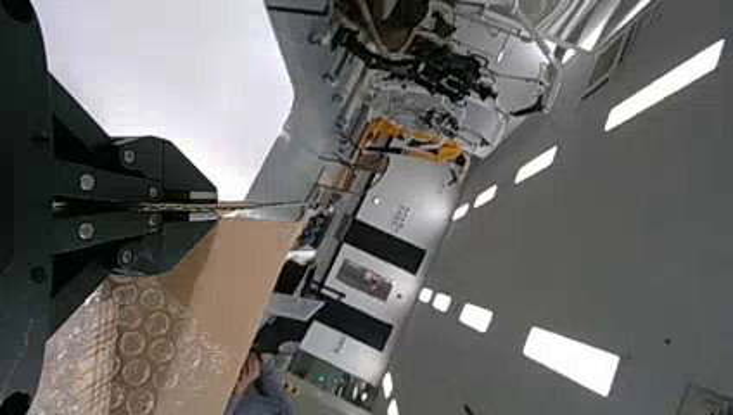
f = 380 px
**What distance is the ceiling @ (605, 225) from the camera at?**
~10.4 ft.

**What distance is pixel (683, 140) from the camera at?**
~8.8 ft.

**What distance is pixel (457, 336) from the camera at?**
~19.0 ft.

